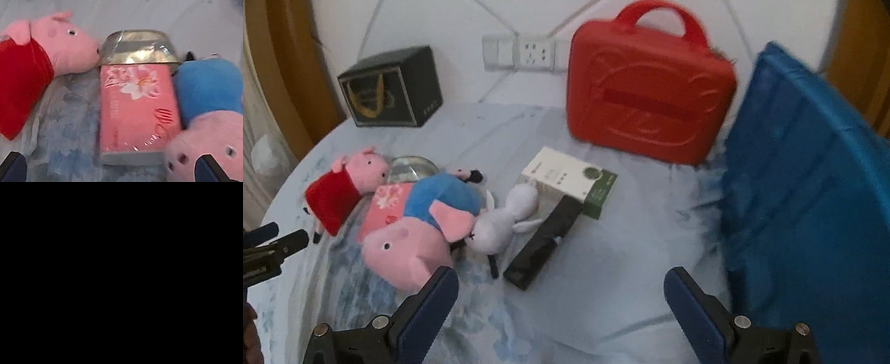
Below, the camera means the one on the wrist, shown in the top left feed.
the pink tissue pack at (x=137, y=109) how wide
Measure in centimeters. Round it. 8
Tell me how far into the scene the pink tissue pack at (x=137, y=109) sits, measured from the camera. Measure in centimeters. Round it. 24
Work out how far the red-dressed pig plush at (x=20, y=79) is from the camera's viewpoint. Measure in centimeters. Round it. 25
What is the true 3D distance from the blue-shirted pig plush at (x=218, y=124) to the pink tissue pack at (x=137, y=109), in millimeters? 85
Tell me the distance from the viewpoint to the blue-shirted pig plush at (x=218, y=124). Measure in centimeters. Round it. 20
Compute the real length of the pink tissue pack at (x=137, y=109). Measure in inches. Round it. 5
